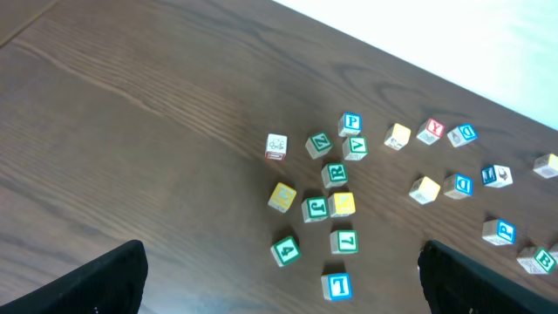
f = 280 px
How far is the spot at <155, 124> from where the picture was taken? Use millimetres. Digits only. 454
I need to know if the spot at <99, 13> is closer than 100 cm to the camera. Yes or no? Yes
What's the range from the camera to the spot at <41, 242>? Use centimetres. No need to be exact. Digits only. 37
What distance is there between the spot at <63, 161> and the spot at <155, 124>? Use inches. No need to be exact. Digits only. 5
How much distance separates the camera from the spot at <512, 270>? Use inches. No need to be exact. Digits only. 18
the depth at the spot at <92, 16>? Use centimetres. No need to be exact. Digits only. 52
